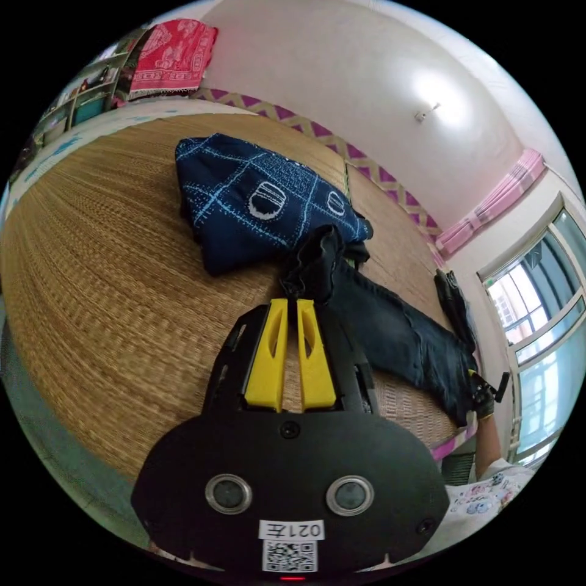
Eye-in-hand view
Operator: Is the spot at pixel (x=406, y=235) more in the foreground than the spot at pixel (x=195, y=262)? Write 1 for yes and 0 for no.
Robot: 0
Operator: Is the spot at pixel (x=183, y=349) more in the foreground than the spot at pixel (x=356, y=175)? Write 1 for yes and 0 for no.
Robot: 1
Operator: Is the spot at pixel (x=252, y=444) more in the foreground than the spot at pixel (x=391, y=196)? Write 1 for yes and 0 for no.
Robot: 1
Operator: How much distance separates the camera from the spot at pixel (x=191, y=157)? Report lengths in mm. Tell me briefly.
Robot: 192 millimeters from the camera.
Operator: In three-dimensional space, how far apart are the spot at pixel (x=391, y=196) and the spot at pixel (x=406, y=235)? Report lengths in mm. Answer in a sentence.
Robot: I get 1148 millimeters.
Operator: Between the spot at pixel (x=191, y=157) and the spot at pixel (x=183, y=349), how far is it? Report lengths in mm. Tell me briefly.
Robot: approx 289 millimeters
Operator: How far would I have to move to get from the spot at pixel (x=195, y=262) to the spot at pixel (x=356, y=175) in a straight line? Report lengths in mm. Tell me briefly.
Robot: roughly 1491 millimeters
